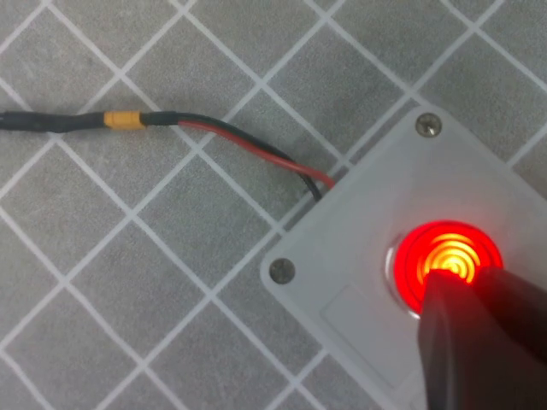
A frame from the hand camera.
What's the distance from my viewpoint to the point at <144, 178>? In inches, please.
9.0 in
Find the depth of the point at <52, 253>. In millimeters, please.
229 mm
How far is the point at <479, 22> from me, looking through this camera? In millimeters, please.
220 mm
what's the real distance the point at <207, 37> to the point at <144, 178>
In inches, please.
2.7 in
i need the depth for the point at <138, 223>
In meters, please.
0.226 m
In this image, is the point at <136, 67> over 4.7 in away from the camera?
yes
